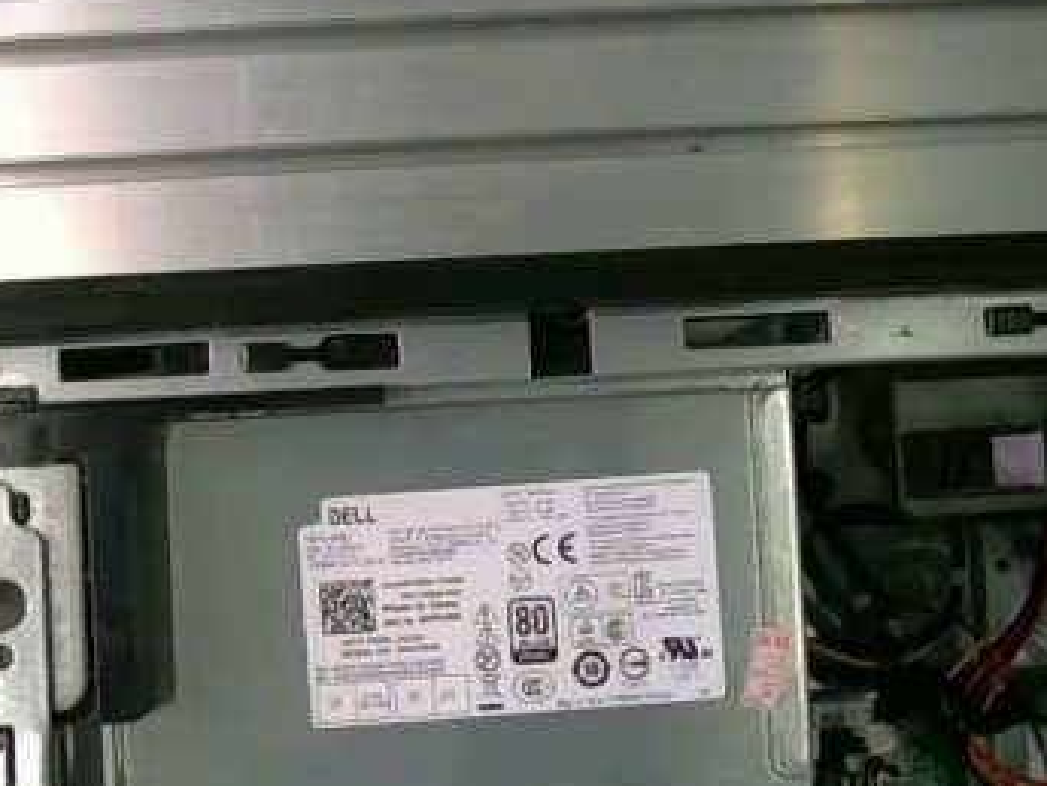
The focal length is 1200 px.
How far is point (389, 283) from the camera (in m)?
0.21
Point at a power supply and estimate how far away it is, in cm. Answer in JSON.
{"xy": [465, 611], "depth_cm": 22.3}
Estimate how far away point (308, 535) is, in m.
0.22
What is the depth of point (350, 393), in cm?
21.6
